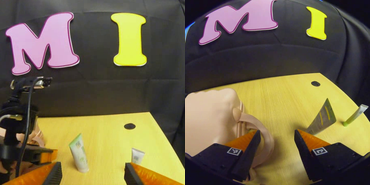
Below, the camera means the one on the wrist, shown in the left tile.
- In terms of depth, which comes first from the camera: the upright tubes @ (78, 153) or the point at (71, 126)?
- the upright tubes @ (78, 153)
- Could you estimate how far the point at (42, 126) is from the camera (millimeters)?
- 656 mm
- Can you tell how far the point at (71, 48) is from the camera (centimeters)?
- 55.4 cm
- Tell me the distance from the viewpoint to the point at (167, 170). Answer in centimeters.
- 28.1 cm
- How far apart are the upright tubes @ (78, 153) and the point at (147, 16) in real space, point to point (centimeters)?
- 73.0 cm
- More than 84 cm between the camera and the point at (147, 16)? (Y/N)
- N
